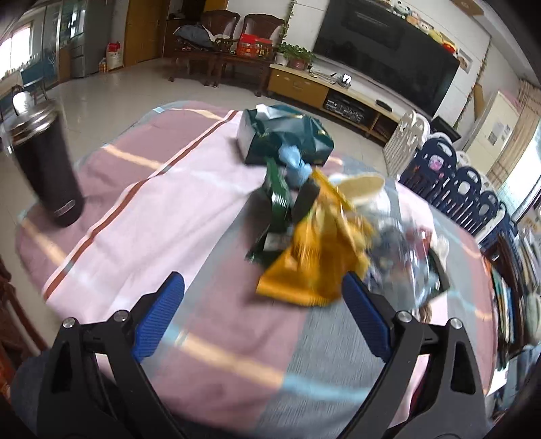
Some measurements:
From where the picture was taken, pixel 134,252 is about 0.2 metres away.
In this photo, of pixel 192,84 and pixel 229,358, the one closer to the camera is pixel 229,358.
The estimated depth of pixel 400,91 from the camera is 1.7 metres.
The distance between the lens and pixel 351,89 is 1.9 metres.
Looking through the camera, pixel 118,155 is about 0.3 metres away.
The straight-line distance between pixel 229,358 and pixel 351,89 is 2.5 metres.
